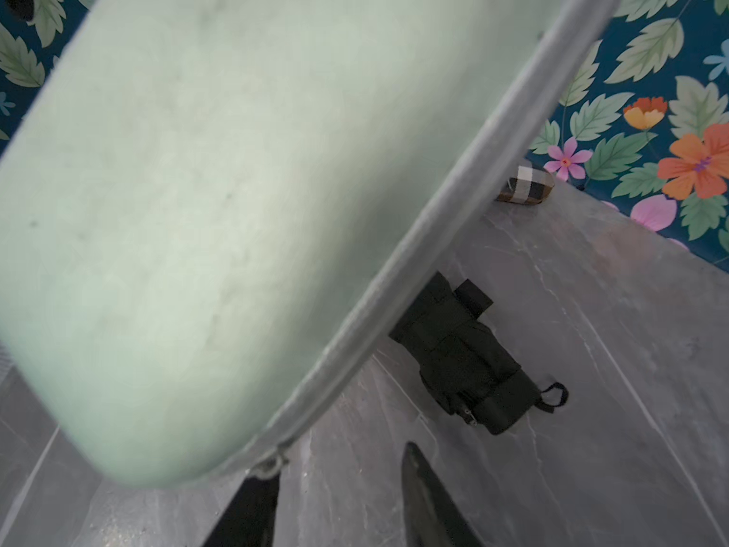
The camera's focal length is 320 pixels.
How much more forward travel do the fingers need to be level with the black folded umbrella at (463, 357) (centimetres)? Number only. 13.8
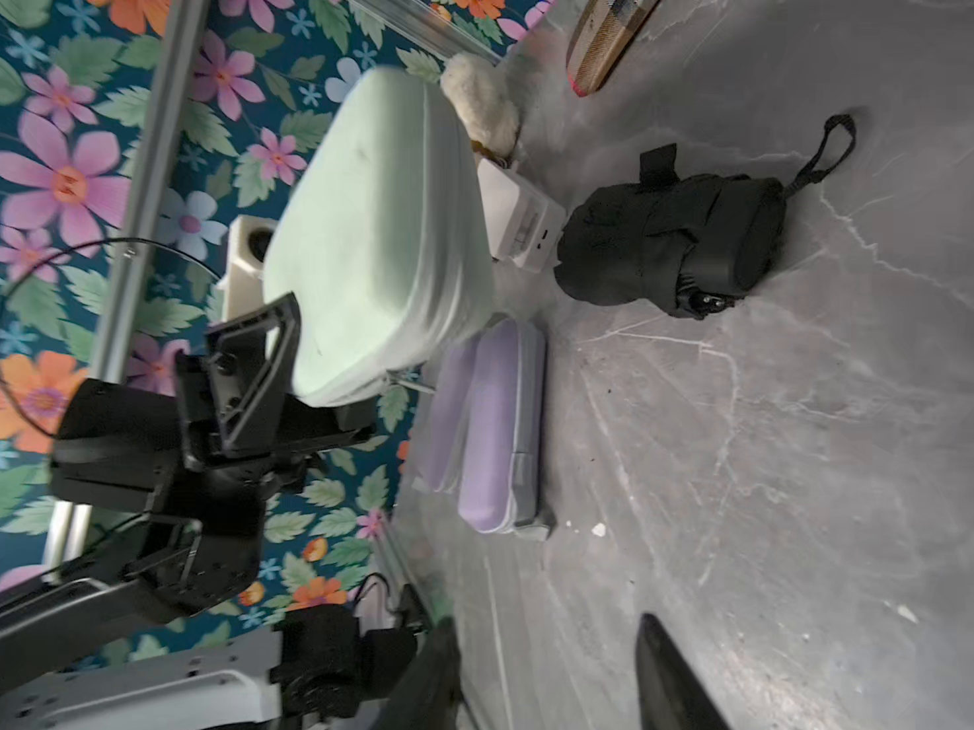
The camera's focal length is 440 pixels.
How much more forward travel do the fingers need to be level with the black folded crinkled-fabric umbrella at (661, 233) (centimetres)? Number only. 19.8
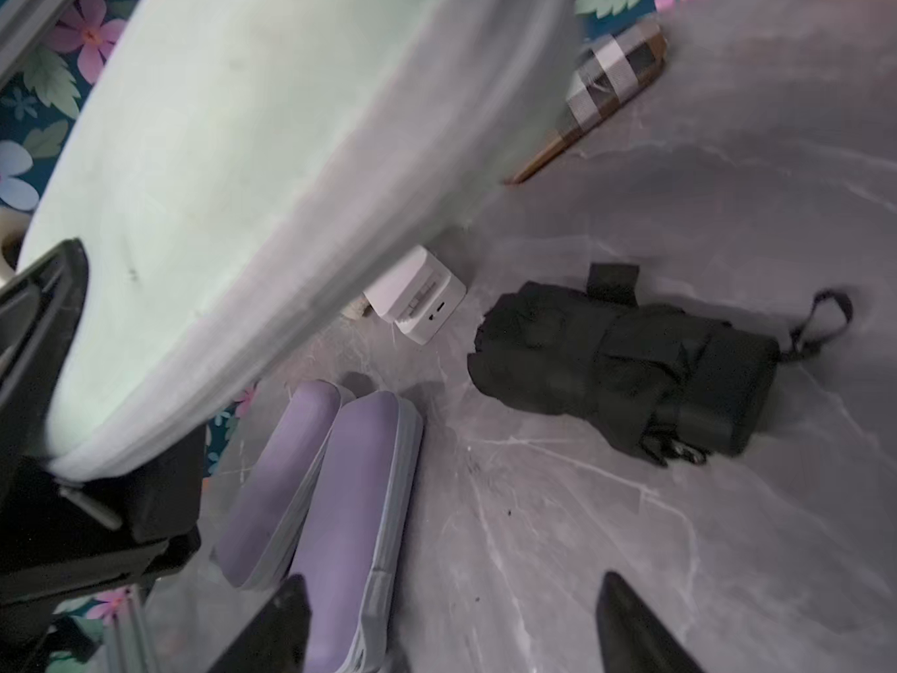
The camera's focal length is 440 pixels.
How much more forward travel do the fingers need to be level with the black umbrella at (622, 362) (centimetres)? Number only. 13.0
